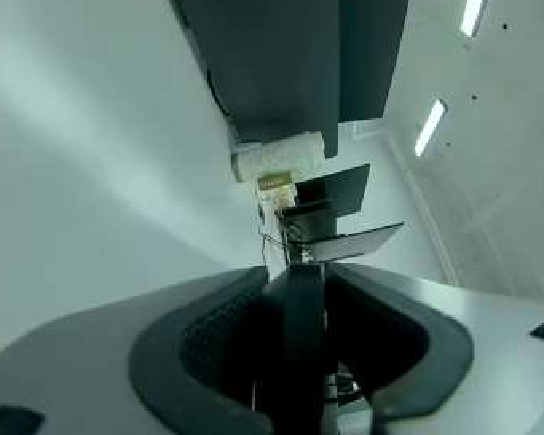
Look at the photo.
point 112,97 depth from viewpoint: 6.4 in
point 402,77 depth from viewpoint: 135.1 in
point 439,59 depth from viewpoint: 102.5 in
